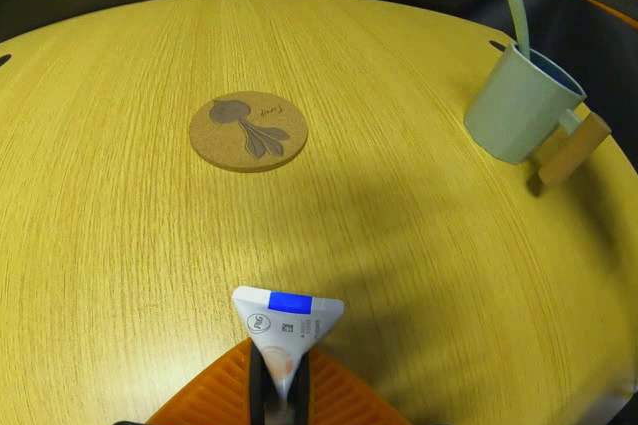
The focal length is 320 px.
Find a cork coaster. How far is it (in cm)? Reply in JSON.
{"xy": [248, 129], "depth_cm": 21.0}
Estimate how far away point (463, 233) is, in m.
0.189
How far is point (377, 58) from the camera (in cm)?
28.8
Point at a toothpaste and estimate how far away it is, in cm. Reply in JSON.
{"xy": [288, 319], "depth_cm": 12.8}
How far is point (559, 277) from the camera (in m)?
0.178
